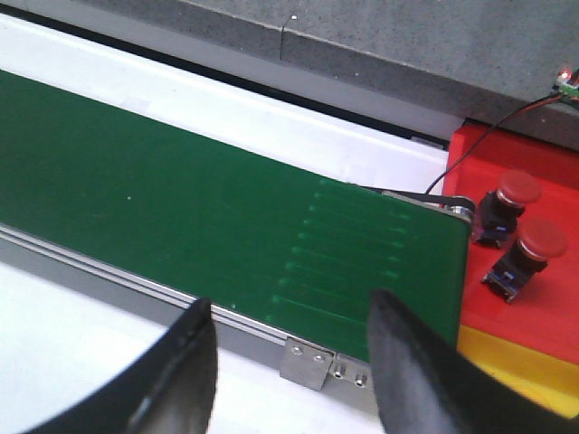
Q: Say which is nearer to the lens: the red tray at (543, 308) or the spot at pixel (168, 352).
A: the spot at pixel (168, 352)
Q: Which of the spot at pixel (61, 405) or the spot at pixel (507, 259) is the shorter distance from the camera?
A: the spot at pixel (61, 405)
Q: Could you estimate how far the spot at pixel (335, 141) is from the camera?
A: 0.523 m
